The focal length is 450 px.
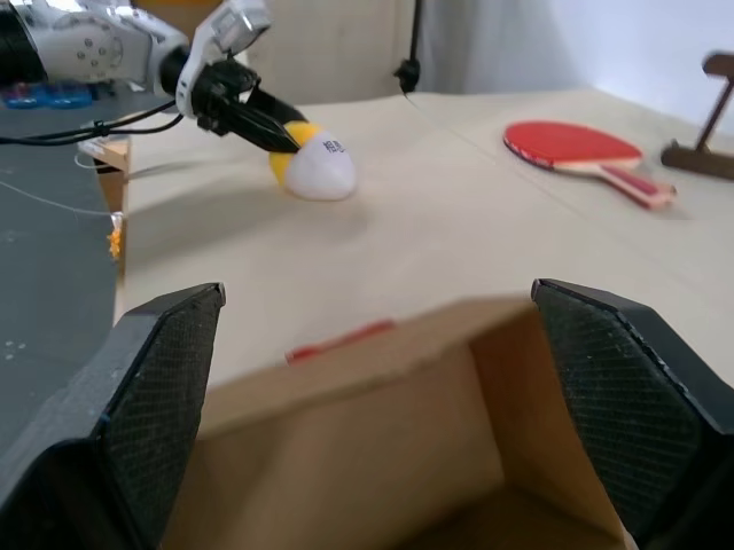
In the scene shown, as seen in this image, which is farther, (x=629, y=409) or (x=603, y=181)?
(x=603, y=181)

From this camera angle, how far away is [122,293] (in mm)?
308

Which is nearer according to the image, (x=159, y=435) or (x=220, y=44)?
(x=159, y=435)

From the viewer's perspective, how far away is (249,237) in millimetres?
359

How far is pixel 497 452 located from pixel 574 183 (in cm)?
36.0

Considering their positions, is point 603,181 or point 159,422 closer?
point 159,422

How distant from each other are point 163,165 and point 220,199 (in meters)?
0.09

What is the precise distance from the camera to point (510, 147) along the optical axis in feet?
1.81

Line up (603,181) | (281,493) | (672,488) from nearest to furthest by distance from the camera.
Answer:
1. (672,488)
2. (281,493)
3. (603,181)

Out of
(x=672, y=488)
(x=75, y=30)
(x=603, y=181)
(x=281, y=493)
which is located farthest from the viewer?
(x=603, y=181)

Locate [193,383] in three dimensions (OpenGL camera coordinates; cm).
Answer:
(-3.1, -2.1, -8.5)

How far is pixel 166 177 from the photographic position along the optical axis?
0.42m

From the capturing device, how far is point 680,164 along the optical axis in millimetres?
527

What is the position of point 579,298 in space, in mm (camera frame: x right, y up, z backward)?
(41, -5, -84)

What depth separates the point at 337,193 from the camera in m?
0.41

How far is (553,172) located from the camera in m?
0.50

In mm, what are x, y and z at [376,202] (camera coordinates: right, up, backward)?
(17, 63, -415)

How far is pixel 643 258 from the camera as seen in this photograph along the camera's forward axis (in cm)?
36.1

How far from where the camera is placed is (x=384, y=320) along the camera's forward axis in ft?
0.94

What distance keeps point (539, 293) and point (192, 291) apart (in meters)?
0.08

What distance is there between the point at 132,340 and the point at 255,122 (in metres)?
0.35

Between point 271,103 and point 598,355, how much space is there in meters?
0.40

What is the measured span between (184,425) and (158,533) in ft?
0.05
